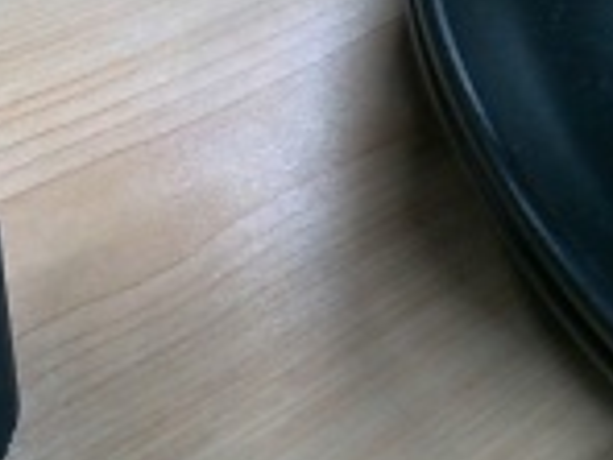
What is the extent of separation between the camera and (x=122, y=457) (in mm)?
122

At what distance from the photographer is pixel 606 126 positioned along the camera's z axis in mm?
147

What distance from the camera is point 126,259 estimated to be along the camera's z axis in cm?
13.7

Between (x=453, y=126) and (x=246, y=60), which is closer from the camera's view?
(x=453, y=126)

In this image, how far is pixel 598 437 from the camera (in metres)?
0.14

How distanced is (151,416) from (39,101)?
0.06 metres

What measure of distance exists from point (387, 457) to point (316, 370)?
0.053 ft

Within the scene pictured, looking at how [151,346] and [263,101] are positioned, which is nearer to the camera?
[151,346]

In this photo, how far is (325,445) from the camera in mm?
128

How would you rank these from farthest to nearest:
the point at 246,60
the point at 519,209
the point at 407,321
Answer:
the point at 246,60 > the point at 407,321 > the point at 519,209

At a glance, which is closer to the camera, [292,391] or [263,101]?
[292,391]

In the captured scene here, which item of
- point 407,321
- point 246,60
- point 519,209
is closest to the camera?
point 519,209

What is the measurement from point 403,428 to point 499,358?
20mm

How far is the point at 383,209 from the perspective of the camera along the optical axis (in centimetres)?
14.9

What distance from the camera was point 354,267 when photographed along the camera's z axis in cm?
14.3

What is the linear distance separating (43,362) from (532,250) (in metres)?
0.07

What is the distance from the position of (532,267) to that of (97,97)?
0.253 feet

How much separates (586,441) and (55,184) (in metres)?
0.09

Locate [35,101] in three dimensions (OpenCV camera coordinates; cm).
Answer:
(-4.4, -2.1, 14.8)

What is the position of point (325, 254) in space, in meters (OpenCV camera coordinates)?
(0.003, 0.004, 0.143)

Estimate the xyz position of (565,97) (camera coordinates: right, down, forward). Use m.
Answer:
(0.042, -0.022, 0.145)

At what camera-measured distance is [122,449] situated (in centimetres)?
12.3

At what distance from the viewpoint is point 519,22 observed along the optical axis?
0.474ft
